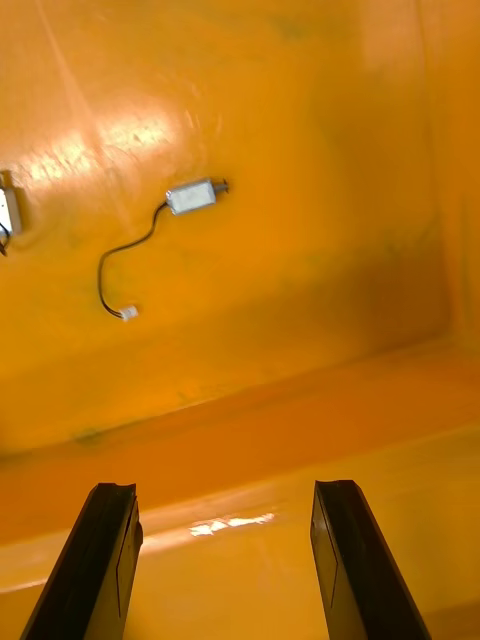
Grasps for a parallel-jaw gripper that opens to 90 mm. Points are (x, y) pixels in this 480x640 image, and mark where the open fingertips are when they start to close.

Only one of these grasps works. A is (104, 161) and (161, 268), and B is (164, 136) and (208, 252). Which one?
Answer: B

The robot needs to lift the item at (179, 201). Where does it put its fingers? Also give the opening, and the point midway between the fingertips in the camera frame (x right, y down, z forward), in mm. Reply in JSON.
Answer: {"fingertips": [[183, 158], [200, 230]], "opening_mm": 34, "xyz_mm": [-18, -54, 187]}

